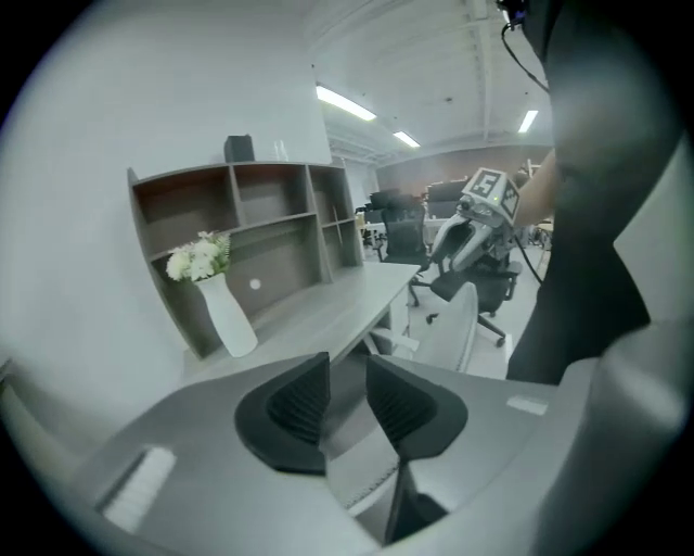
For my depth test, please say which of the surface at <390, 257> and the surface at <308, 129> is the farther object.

the surface at <390, 257>

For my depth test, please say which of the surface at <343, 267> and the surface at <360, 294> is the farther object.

the surface at <343, 267>

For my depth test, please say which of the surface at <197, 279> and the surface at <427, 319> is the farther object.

the surface at <427, 319>

